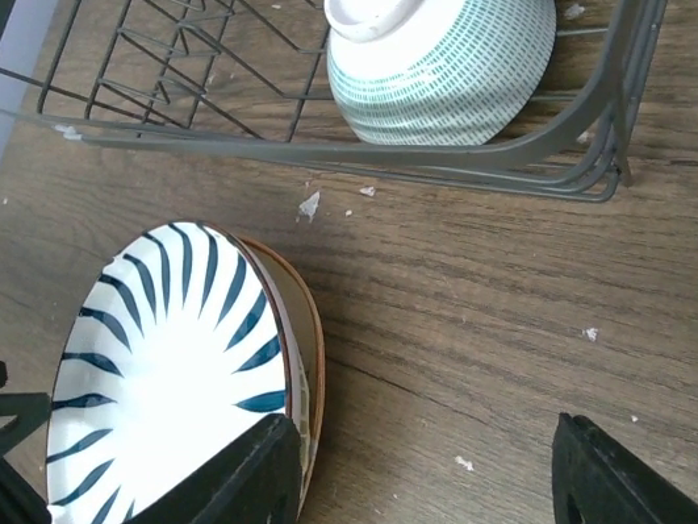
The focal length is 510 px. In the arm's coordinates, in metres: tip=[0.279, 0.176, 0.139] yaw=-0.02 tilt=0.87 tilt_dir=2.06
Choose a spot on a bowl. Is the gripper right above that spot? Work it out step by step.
Bowl: at (442, 40)
Going straight down, the gripper lands at: (588, 430)
Offset right in the picture ≈ -0.026 m
Offset up in the picture ≈ 0.143 m
Picture right, in the arm's axes = (cos(yaw), sin(yaw)) = (cos(-0.02), sin(-0.02)) = (1.000, -0.020)
Picture up, in the arm's axes = (-sin(yaw), cos(yaw)) = (0.020, 1.000)
Move = offset right * picture right + offset up * picture up = -0.026 * (1.000, -0.020) + 0.143 * (0.020, 1.000) = (-0.023, 0.144) m
Target = tip + move = (0.279, 0.176) + (-0.023, 0.144) = (0.256, 0.320) m
Length of the move = sqrt((-0.023)^2 + 0.144^2) = 0.146 m
Lined up (within 0.02 m)? 0.146 >= 0.02, so no
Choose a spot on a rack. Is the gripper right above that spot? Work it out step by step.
Rack: at (182, 77)
Going straight down, the gripper lands at: (588, 430)
Offset right in the picture ≈ -0.284 m
Offset up in the picture ≈ 0.257 m
Picture right, in the arm's axes = (cos(yaw), sin(yaw)) = (cos(-0.02), sin(-0.02)) = (1.000, -0.020)
Picture up, in the arm's axes = (-sin(yaw), cos(yaw)) = (0.020, 1.000)
Move = offset right * picture right + offset up * picture up = -0.284 * (1.000, -0.020) + 0.257 * (0.020, 1.000) = (-0.279, 0.263) m
Target = tip + move = (0.279, 0.176) + (-0.279, 0.263) = (0.000, 0.439) m
Length of the move = sqrt((-0.279)^2 + 0.263^2) = 0.383 m
Lined up (within 0.02 m)? 0.383 >= 0.02, so no
